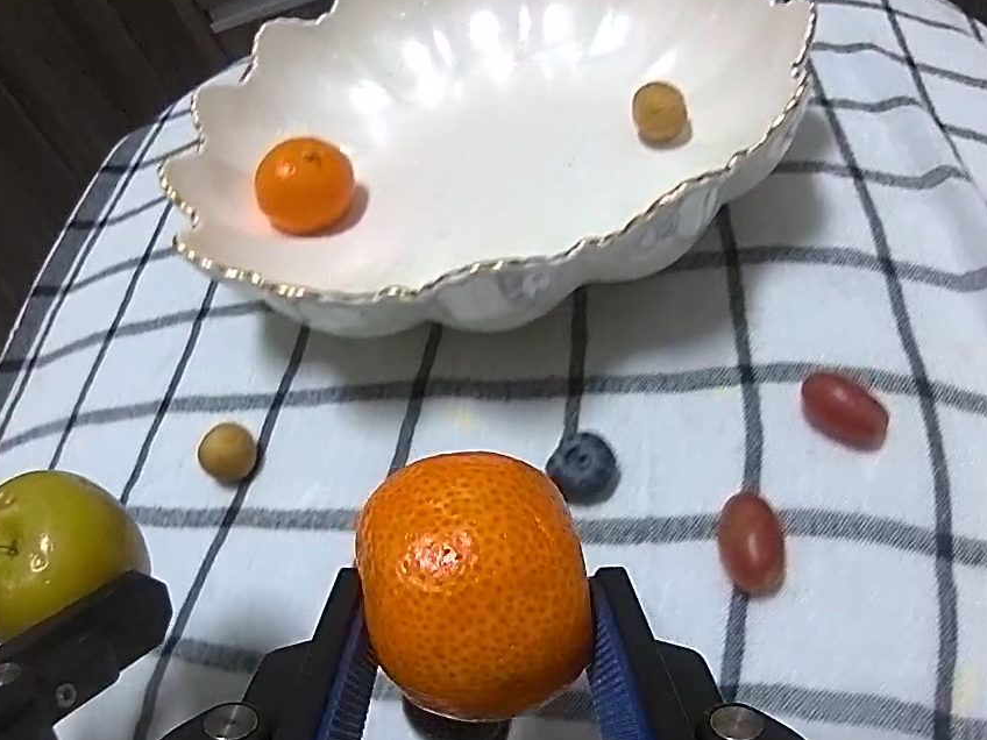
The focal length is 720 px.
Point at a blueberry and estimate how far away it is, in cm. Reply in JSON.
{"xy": [582, 467], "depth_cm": 21.5}
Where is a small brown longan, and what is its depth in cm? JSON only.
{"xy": [660, 112], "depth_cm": 28.0}
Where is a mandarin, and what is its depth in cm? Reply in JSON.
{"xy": [474, 583], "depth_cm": 9.7}
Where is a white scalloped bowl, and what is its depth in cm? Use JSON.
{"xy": [355, 304], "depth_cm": 21.4}
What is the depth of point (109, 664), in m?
0.12
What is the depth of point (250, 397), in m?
0.29
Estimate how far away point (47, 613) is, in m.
0.13
